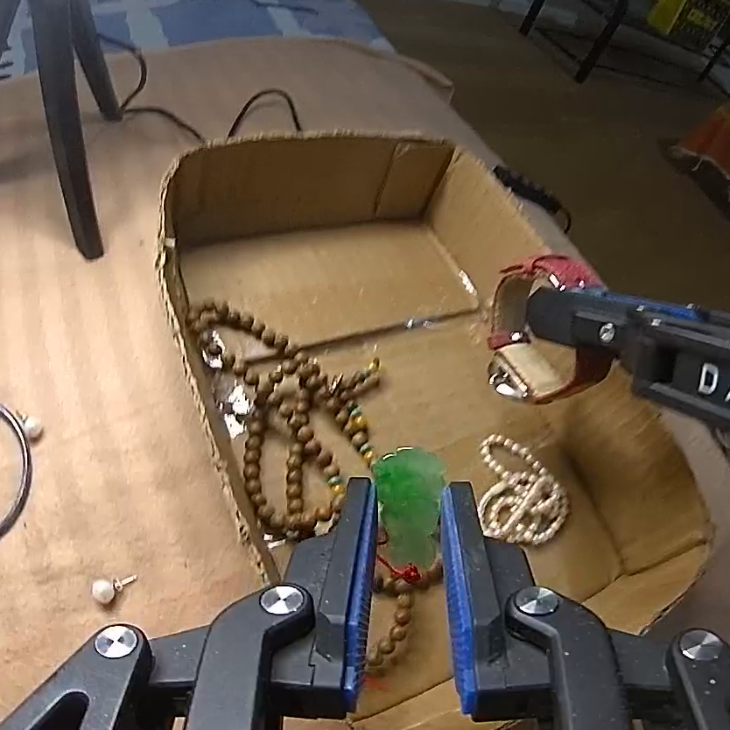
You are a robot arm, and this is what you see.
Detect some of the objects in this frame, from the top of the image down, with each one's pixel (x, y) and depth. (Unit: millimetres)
1. brown bead necklace: [284, 389]; 233 mm
2. green jade pendant: [410, 481]; 117 mm
3. white pearl bracelet: [527, 505]; 230 mm

